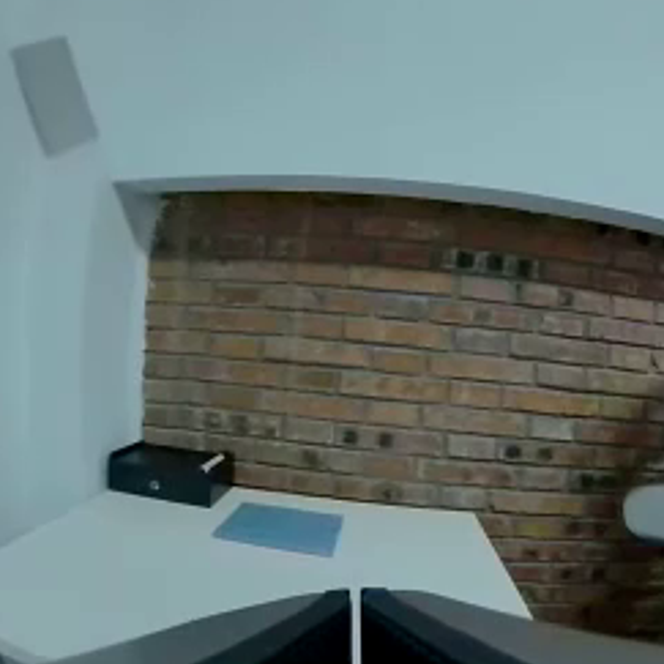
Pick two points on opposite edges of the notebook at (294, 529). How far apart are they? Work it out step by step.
Real size ≈ 22.3 cm
Edges: (224, 519), (340, 537)
Size in pixels = √((340 - 224)² + (537 - 519)²) = 117 px
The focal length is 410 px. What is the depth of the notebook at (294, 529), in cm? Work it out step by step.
Distance = focal length · real size / size in pixels = 410 · 22.3 / 117 = 78.1 cm
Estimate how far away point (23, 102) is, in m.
0.595
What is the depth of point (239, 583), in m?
0.553
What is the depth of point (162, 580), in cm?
53.0
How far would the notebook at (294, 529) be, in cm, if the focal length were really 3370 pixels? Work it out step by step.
Distance = focal length · real size / size in pixels = 3370 · 22.3 / 117 = 642.3 cm
